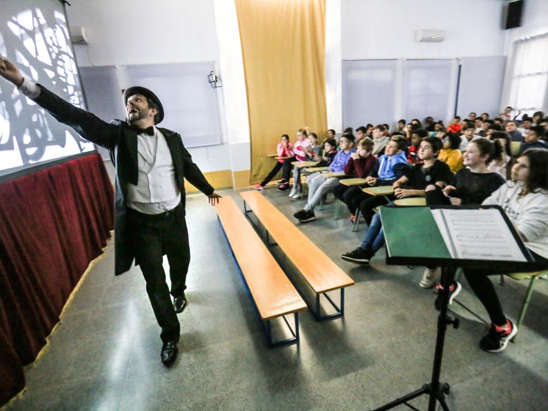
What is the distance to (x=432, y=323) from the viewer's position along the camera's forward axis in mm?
1853

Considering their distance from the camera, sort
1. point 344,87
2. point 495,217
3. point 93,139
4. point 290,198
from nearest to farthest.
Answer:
point 495,217 → point 93,139 → point 290,198 → point 344,87

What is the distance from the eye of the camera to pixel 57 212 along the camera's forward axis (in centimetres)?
237

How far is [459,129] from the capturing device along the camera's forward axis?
6.48 m

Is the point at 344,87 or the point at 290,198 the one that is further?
the point at 344,87

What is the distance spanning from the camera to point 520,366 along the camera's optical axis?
1514mm

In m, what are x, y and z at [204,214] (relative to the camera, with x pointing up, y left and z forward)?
(-0.14, 1.06, 4.36)

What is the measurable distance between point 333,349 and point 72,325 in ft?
5.94

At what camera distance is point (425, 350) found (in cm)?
164

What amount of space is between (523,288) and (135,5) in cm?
632

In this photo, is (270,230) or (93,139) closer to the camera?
(93,139)

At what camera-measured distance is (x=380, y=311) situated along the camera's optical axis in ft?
6.56

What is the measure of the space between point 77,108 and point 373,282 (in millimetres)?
2303

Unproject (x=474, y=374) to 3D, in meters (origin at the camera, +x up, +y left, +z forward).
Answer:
(-0.87, -1.03, 1.48)

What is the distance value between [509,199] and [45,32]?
428 centimetres

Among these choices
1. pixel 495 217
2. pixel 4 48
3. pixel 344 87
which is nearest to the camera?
pixel 495 217

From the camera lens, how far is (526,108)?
719 centimetres

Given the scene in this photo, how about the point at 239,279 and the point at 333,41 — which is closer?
the point at 239,279

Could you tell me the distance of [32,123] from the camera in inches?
87.9

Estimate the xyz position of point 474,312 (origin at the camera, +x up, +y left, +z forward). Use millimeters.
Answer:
(-712, -1338, 1934)

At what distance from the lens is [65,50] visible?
3474 mm

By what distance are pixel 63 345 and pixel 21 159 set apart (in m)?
1.35

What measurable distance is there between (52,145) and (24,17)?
1039 mm
